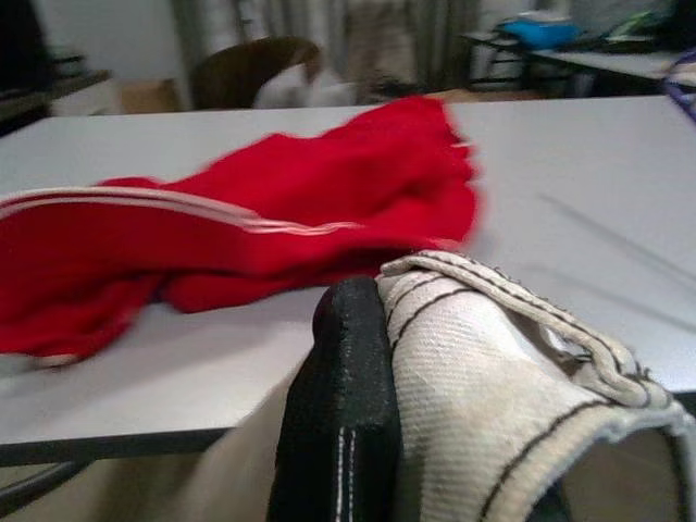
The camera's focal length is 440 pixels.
Taking point x=406, y=274 as the reference, how far behind it is point x=200, y=352 in depth? A rough figure will do.

18 cm.

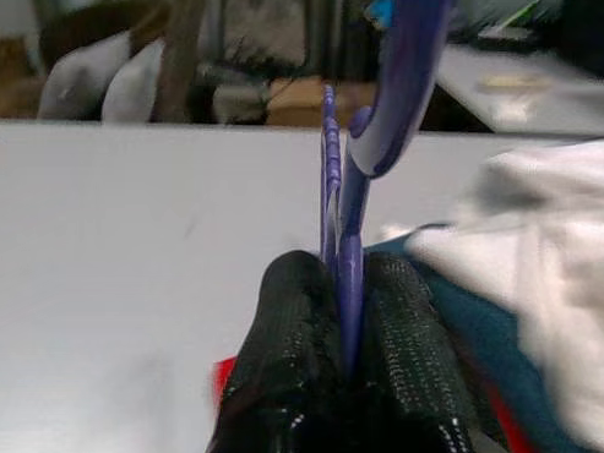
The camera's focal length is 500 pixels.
Taking point x=559, y=418 as the reference, how far behind it is point x=28, y=271 in depth? A rough figure will do.

21 cm.

